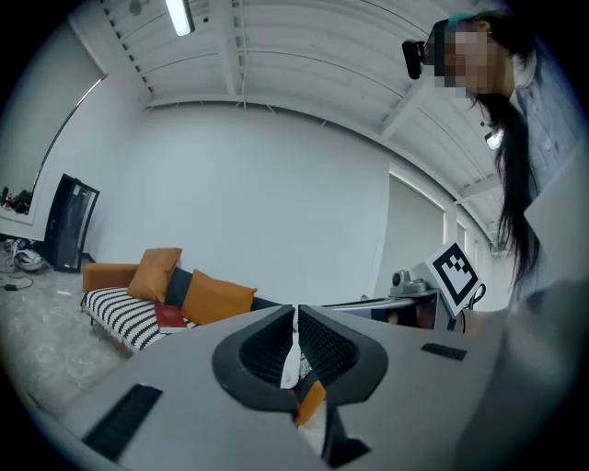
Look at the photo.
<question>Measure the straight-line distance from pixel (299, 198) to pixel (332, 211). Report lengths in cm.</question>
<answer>Looks like 34 centimetres.</answer>
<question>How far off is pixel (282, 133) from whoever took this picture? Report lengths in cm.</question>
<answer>I'd say 137 centimetres.</answer>
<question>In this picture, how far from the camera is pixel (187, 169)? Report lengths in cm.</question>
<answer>Close to 118 centimetres.</answer>
